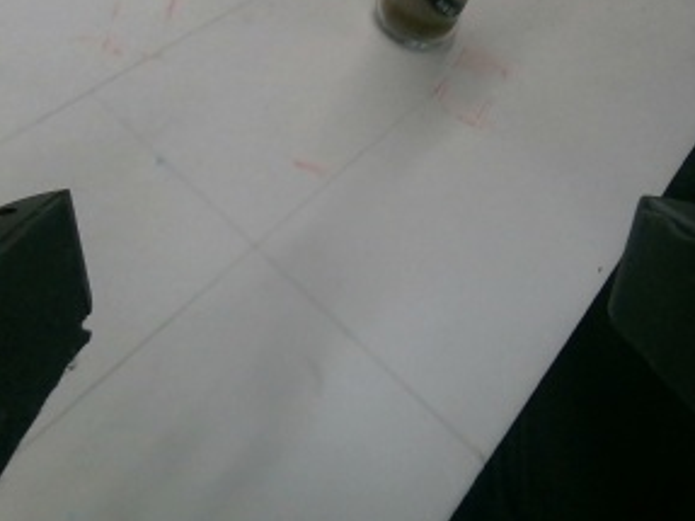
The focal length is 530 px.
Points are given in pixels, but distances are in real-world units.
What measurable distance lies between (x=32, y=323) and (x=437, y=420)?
13.8 centimetres

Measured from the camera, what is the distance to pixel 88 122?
19.4 centimetres

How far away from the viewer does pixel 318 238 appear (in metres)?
0.196

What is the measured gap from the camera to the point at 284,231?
0.194 m

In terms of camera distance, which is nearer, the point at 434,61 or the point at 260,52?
the point at 260,52

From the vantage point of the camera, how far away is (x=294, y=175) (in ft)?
0.674

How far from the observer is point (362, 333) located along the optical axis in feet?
0.605

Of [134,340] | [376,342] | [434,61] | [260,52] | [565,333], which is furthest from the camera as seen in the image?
[434,61]

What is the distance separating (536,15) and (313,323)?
21.6 centimetres

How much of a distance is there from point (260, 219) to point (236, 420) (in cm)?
7.2

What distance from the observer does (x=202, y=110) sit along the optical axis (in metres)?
0.209

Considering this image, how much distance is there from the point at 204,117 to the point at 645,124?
8.42 inches

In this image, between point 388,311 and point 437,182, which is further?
point 437,182

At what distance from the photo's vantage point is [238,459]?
0.514 ft

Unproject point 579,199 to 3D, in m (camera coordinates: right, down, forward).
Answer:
(0.101, -0.027, 0.236)

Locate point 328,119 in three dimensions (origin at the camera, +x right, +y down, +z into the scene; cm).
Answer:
(-0.8, -5.9, 22.1)

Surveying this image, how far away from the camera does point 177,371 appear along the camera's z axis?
16.3cm

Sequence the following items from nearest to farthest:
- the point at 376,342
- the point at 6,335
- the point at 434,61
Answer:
1. the point at 6,335
2. the point at 376,342
3. the point at 434,61

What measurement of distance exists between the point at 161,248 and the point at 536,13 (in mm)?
235

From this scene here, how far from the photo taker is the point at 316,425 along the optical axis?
16.7 centimetres

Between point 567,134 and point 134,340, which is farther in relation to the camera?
point 567,134

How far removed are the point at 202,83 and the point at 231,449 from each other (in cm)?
14.4

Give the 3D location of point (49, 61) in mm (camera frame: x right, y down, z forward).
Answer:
(-119, -79, 201)
